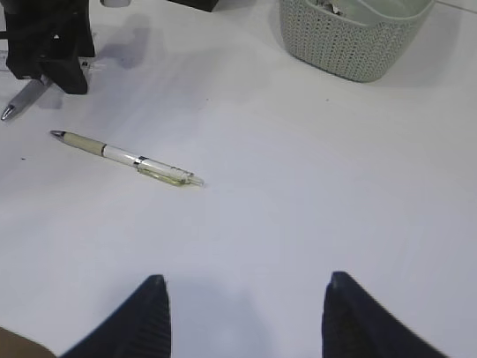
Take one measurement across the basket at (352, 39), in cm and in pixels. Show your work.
Actual span ≈ 13.4 cm
Edges: (284, 41), (411, 41)
Span in the image = 411 - 284 = 127 px
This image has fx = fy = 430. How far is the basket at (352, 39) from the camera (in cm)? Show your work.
Distance from the camera = focal length * actual span / span in the image = 430 * 13.4 / 127 = 45.4 cm
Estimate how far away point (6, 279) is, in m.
0.330
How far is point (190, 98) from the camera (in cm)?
44.9
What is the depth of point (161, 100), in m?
0.445
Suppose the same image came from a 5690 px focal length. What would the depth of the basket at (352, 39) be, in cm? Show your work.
Distance from the camera = focal length * actual span / span in the image = 5690 * 13.4 / 127 = 600.4 cm
